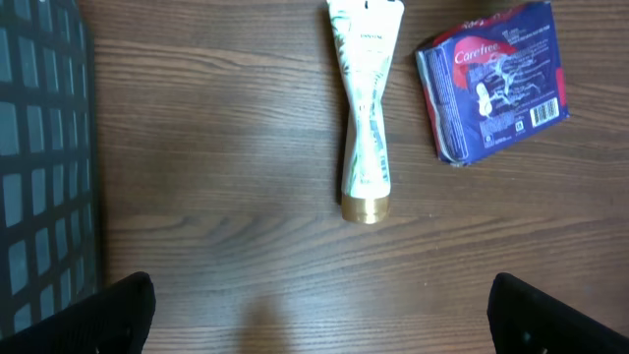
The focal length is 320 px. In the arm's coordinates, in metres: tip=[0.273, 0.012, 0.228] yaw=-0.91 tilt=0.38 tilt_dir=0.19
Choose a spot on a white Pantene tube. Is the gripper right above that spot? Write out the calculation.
White Pantene tube: at (366, 20)
Spot straight below the gripper: (273, 183)
Offset right in the picture ≈ 0.081 m
Offset up in the picture ≈ 0.151 m
Picture right, in the arm's axes = (cos(yaw), sin(yaw)) = (cos(-0.91), sin(-0.91)) = (0.614, -0.790)
Picture up, in the arm's axes = (-sin(yaw), cos(yaw)) = (0.790, 0.614)
Move = offset right · picture right + offset up · picture up = 0.081 · (0.614, -0.790) + 0.151 · (0.790, 0.614) = (0.169, 0.029) m
New position = tip + move = (0.273, 0.012) + (0.169, 0.029) = (0.442, 0.041) m
Length of the move = √(0.169² + 0.029²) = 0.171 m
Lined up (within 0.02 m)? 0.171 ≥ 0.02, so no
